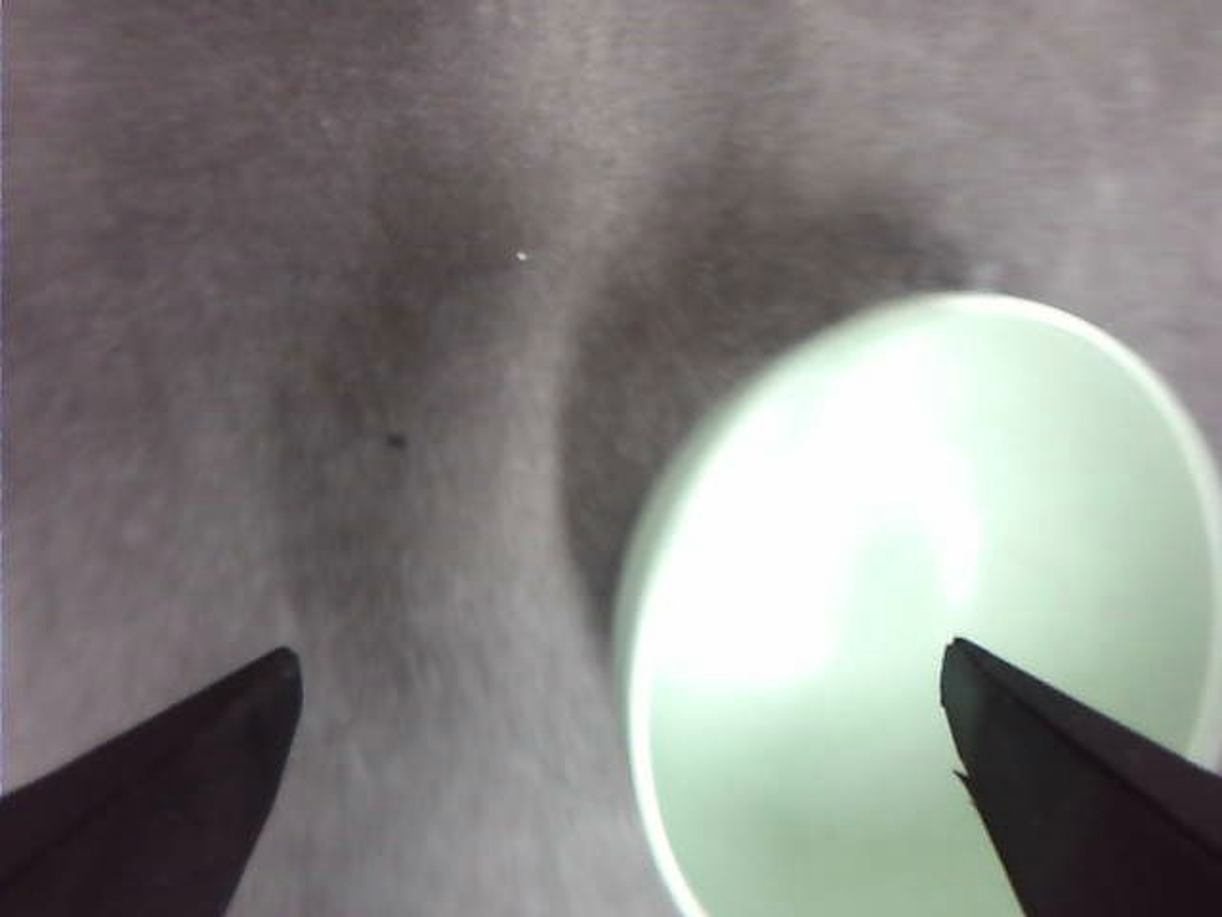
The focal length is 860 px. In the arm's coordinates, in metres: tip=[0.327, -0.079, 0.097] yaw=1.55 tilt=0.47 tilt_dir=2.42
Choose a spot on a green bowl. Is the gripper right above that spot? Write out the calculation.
Green bowl: pixel (917, 612)
Where the gripper would land: (525, 590)
Error right in the image ~ 0.102 m
Error up in the image ~ -0.010 m
Image right, in the arm's axes = (cos(yaw), sin(yaw)) = (cos(1.55), sin(1.55)) = (0.021, 1.000)
Image up, in the arm's axes = (-sin(yaw), cos(yaw)) = (-1.000, 0.021)
Move = error right * image right + error up * image up = 0.102 * (0.021, 1.000) + (-0.010) * (-1.000, 0.021) = (0.012, 0.102) m
Goal = tip + move = (0.327, -0.079) + (0.012, 0.102) = (0.339, 0.023) m
Length of the move = sqrt(0.012**2 + 0.102**2) = 0.103 m
Lined up (within 0.02 m)? 0.103 >= 0.02, so no
